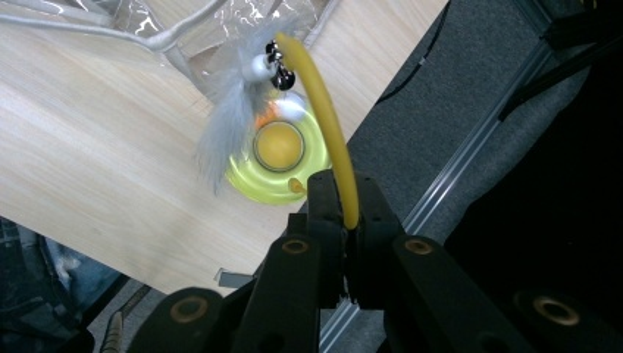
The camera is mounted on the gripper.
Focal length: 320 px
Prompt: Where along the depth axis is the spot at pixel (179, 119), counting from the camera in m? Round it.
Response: Roughly 0.38 meters from the viewpoint.

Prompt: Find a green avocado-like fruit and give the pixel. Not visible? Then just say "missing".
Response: missing

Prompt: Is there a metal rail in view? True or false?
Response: True.

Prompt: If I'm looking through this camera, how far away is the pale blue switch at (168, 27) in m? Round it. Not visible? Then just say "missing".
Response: missing

